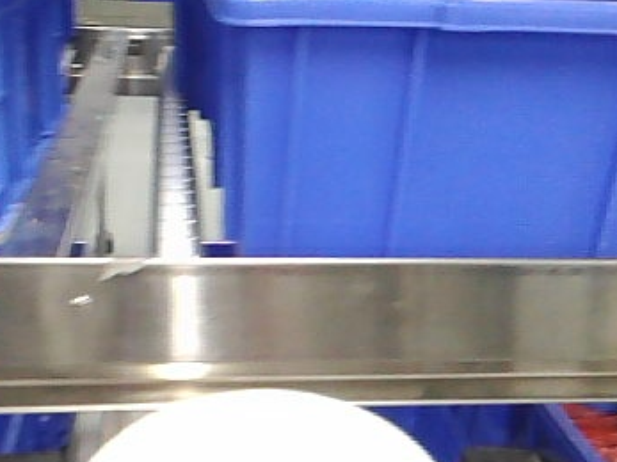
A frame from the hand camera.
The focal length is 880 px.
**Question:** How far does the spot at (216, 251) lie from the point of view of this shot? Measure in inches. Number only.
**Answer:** 22.2

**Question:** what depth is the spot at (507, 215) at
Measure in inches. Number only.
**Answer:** 21.9

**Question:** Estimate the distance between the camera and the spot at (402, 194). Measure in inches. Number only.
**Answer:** 21.2

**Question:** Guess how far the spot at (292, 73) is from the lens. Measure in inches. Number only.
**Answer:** 19.8

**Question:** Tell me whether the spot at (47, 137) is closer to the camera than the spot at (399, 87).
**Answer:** no

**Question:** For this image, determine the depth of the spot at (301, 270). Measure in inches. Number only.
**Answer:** 21.0

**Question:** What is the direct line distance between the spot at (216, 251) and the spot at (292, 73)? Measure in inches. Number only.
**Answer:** 5.1

